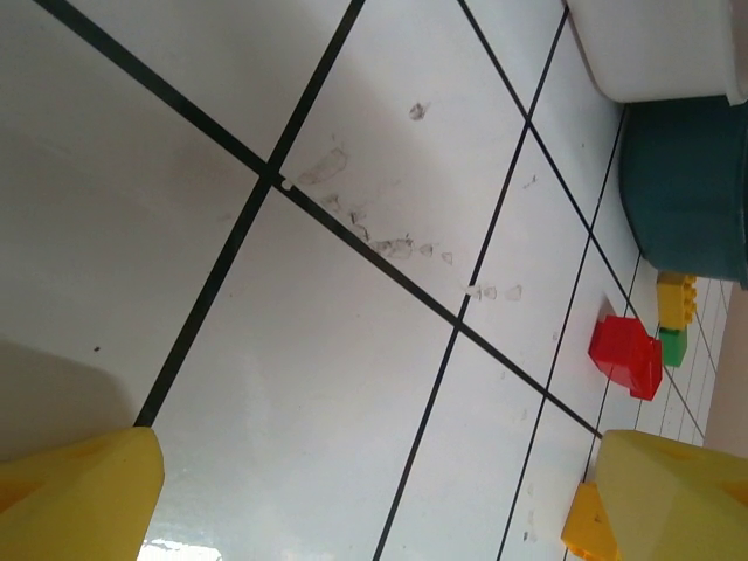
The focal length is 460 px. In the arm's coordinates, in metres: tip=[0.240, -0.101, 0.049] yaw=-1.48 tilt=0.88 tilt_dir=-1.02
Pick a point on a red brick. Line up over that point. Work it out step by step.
Red brick: pixel (625, 354)
Going straight down, the gripper lands at: (265, 402)
Error right in the image ≈ 0.236 m
Error up in the image ≈ -0.031 m, after correcting for the viewing angle (in raw pixels, the point is above the landing spot)
Image right, in the arm's axes = (cos(yaw), sin(yaw)) = (cos(-1.48), sin(-1.48)) = (0.091, -0.996)
Image up, in the arm's axes = (-sin(yaw), cos(yaw)) = (0.996, 0.091)
Move = error right × image right + error up × image up = 0.236 × (0.091, -0.996) + (-0.031) × (0.996, 0.091) = (-0.009, -0.238) m
Goal = tip + move = (0.240, -0.101) + (-0.009, -0.238) = (0.231, -0.339) m
Distance to move = √((-0.009)² + (-0.238)²) = 0.238 m
Lined up already (within 0.02 m)? 0.238 ≥ 0.02, so no
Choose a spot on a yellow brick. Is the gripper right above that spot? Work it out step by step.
Yellow brick: pixel (674, 298)
Going straight down, the gripper lands at: (265, 402)
Error right in the image ≈ 0.394 m
Error up in the image ≈ -0.014 m, after correcting for the viewing angle (in raw pixels, the point is above the landing spot)
Image right, in the arm's axes = (cos(yaw), sin(yaw)) = (cos(-1.48), sin(-1.48)) = (0.091, -0.996)
Image up, in the arm's axes = (-sin(yaw), cos(yaw)) = (0.996, 0.091)
Move = error right × image right + error up × image up = 0.394 × (0.091, -0.996) + (-0.014) × (0.996, 0.091) = (0.022, -0.394) m
Goal = tip + move = (0.240, -0.101) + (0.022, -0.394) = (0.262, -0.495) m
Distance to move = √(0.022² + (-0.394)²) = 0.395 m
Lined up (within 0.02 m)? 0.395 ≥ 0.02, so no
